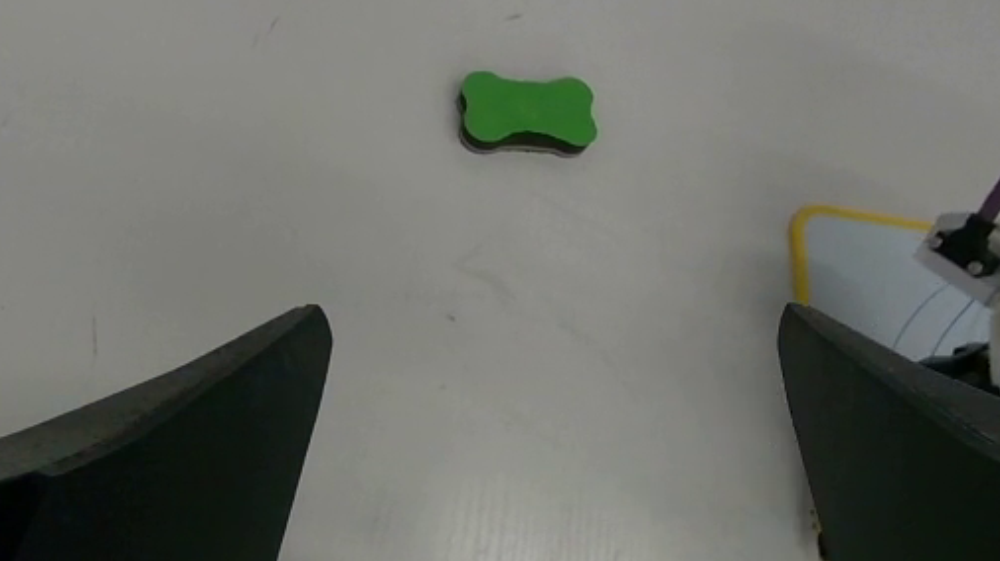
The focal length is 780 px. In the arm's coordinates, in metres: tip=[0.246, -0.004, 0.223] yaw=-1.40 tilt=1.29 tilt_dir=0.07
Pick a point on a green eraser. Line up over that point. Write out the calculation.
Green eraser: pixel (508, 113)
Going straight down, the gripper lands at: (412, 449)
Offset right in the picture ≈ 0.037 m
Offset up in the picture ≈ 0.168 m
Picture right, in the arm's axes = (cos(yaw), sin(yaw)) = (cos(-1.40), sin(-1.40)) = (0.170, -0.985)
Picture up, in the arm's axes = (-sin(yaw), cos(yaw)) = (0.985, 0.170)
Move = offset right × picture right + offset up × picture up = 0.037 × (0.170, -0.985) + 0.168 × (0.985, 0.170) = (0.172, -0.008) m
Goal = tip + move = (0.246, -0.004) + (0.172, -0.008) = (0.418, -0.012) m
Distance to move = √(0.172² + (-0.008)²) = 0.172 m
Lined up before the move (within 0.02 m)? 0.172 ≥ 0.02, so no
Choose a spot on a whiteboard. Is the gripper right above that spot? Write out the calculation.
Whiteboard: pixel (856, 271)
Going straight down, the gripper lands at: (412, 449)
Offset right in the picture ≈ 0.251 m
Offset up in the picture ≈ 0.109 m
Picture right, in the arm's axes = (cos(yaw), sin(yaw)) = (cos(-1.40), sin(-1.40)) = (0.170, -0.985)
Picture up, in the arm's axes = (-sin(yaw), cos(yaw)) = (0.985, 0.170)
Move = offset right × picture right + offset up × picture up = 0.251 × (0.170, -0.985) + 0.109 × (0.985, 0.170) = (0.150, -0.229) m
Goal = tip + move = (0.246, -0.004) + (0.150, -0.229) = (0.396, -0.233) m
Distance to move = √(0.150² + (-0.229)²) = 0.274 m
Lined up (within 0.02 m)? 0.274 ≥ 0.02, so no
